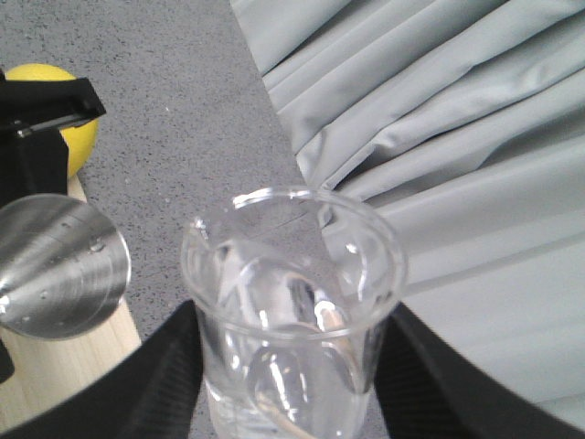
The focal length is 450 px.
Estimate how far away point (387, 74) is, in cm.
54.2
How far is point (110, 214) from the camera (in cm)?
36.6
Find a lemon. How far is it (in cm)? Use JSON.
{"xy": [79, 137], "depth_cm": 27.8}
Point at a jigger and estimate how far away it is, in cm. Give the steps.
Pixel: (64, 251)
Edges: (65, 196), (65, 337)
Apparent size = 337 - 196 = 141 px
True size ≈ 4.3 cm
Depth = focal length × true size / apparent size = 450 × 4.3 / 141 = 13.7 cm
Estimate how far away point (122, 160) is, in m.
0.394
